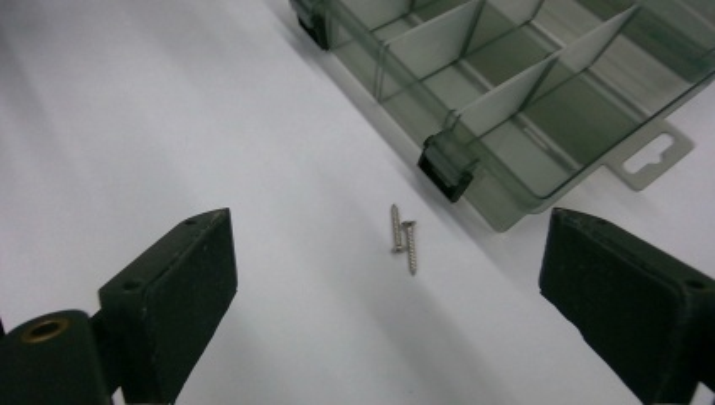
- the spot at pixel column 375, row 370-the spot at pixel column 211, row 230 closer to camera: spot at pixel column 211, row 230
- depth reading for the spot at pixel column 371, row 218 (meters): 0.174
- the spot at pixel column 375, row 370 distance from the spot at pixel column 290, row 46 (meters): 0.183
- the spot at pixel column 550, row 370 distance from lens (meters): 0.149
